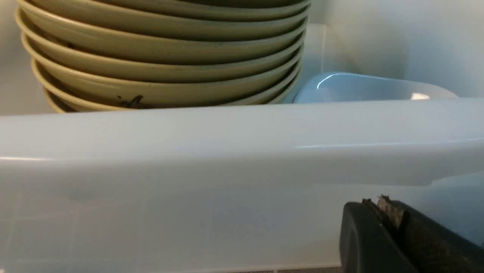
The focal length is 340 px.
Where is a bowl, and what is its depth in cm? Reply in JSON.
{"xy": [128, 20], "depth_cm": 18.4}
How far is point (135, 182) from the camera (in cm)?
12.7
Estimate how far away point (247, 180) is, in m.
0.131
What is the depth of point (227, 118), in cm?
13.6
